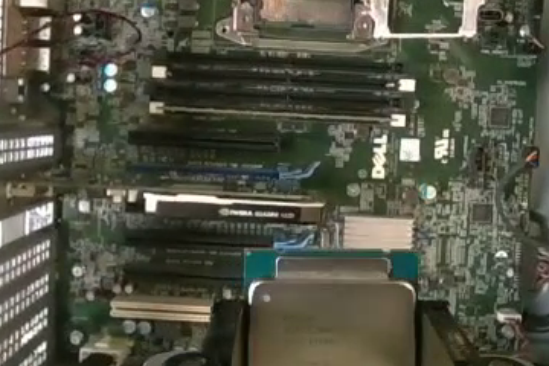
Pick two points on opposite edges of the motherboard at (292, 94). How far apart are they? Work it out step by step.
Physical span: about 28.9 cm
Endpoints: (52, 86), (534, 103)
Span in pixels = sqrt((534 - 52)^2 + (103 - 86)^2) = 482 px
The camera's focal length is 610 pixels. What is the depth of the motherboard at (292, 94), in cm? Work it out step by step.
Distance from the camera = focal length * physical span / span in pixels = 610 * 28.9 / 482 = 36.6 cm
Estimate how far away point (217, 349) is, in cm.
12.7
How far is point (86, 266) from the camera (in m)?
0.37
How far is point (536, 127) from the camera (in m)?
0.36
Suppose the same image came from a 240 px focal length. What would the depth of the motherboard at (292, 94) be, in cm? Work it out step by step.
Distance from the camera = focal length * physical span / span in pixels = 240 * 28.9 / 482 = 14.4 cm
